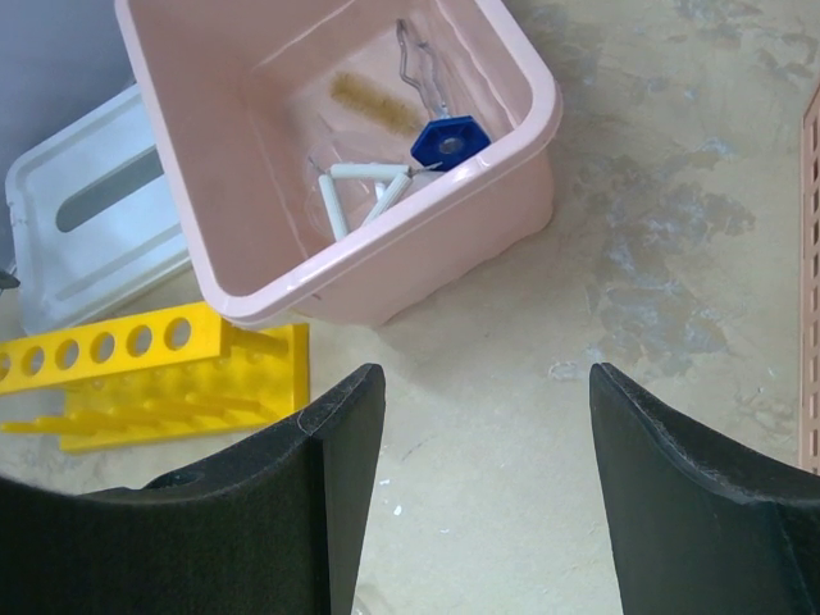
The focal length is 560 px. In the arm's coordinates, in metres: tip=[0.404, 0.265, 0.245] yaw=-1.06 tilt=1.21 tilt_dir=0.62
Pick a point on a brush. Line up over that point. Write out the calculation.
Brush: pixel (359, 92)
Spot straight below the gripper: (588, 439)
Error right in the picture ~ -0.178 m
Error up in the picture ~ 0.297 m
Picture right, in the arm's axes = (cos(yaw), sin(yaw)) = (cos(-1.06), sin(-1.06)) = (0.489, -0.872)
Picture up, in the arm's axes = (-sin(yaw), cos(yaw)) = (0.872, 0.489)
Move = error right * picture right + error up * picture up = -0.178 * (0.489, -0.872) + 0.297 * (0.872, 0.489) = (0.172, 0.300) m
New position = tip + move = (0.404, 0.265) + (0.172, 0.300) = (0.576, 0.565) m
Distance to move = sqrt(0.172**2 + 0.300**2) = 0.346 m
Lined up already (within 0.02 m)? 0.346 >= 0.02, so no
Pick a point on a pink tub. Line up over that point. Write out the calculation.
Pink tub: pixel (238, 63)
Spot straight below the gripper: (588, 439)
Error right in the picture ~ -0.259 m
Error up in the picture ~ 0.302 m
Picture right, in the arm's axes = (cos(yaw), sin(yaw)) = (cos(-1.06), sin(-1.06)) = (0.489, -0.872)
Picture up, in the arm's axes = (-sin(yaw), cos(yaw)) = (0.872, 0.489)
Move = error right * picture right + error up * picture up = -0.259 * (0.489, -0.872) + 0.302 * (0.872, 0.489) = (0.137, 0.374) m
New position = tip + move = (0.404, 0.265) + (0.137, 0.374) = (0.541, 0.639) m
Distance to move = sqrt(0.137**2 + 0.374**2) = 0.398 m
Lined up already (within 0.02 m)? 0.398 >= 0.02, so no
